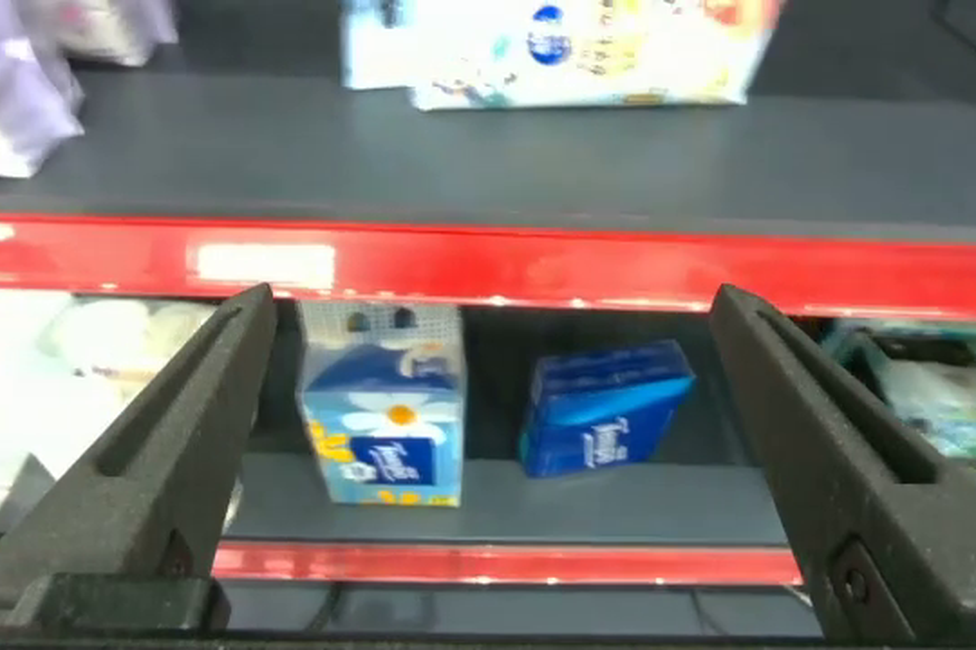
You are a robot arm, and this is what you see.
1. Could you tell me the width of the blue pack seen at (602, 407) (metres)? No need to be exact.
0.15 metres, roughly.
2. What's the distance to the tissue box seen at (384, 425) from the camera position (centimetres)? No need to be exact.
That's 51 centimetres.
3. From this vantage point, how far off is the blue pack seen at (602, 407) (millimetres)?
Its depth is about 560 millimetres.
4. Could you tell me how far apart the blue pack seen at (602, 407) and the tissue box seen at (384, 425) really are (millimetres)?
Approximately 205 millimetres.
